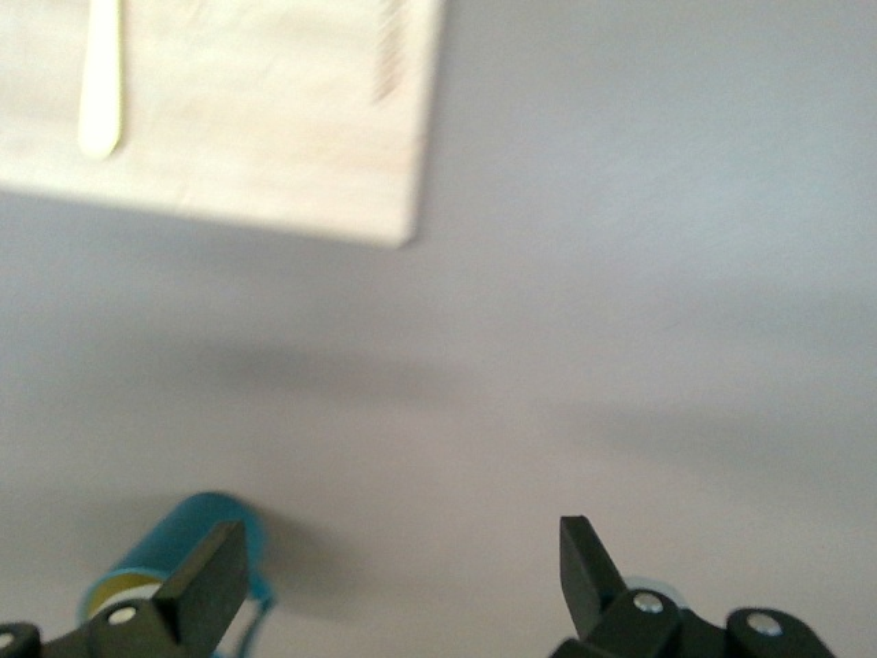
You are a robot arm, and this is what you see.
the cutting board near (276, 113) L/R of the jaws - Left
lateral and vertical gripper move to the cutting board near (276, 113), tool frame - 0.09 meters to the left, 0.17 meters up
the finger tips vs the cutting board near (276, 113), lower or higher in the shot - Lower
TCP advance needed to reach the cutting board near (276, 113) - 0.18 meters
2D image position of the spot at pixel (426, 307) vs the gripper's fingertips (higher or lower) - Higher
